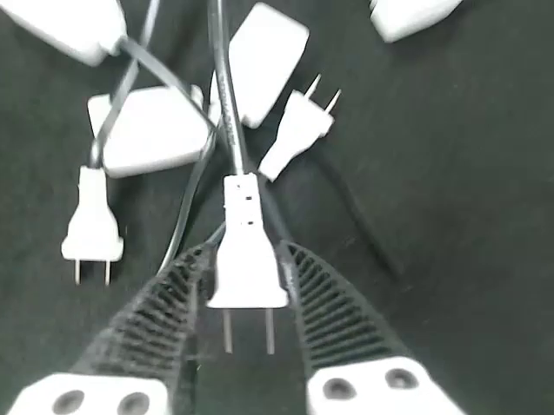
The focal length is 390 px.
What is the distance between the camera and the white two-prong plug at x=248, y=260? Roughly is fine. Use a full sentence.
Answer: Measured from the camera, the white two-prong plug at x=248, y=260 is 0.12 m away.
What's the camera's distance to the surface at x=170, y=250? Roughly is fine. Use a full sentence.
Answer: The surface at x=170, y=250 lies at roughly 0.18 m from the camera.
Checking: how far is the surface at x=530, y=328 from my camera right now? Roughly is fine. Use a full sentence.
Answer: From the viewpoint of this photo, the surface at x=530, y=328 is 0.22 m away.
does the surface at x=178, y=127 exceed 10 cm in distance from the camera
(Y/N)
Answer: Y
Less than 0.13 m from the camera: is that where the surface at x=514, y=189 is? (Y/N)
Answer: N
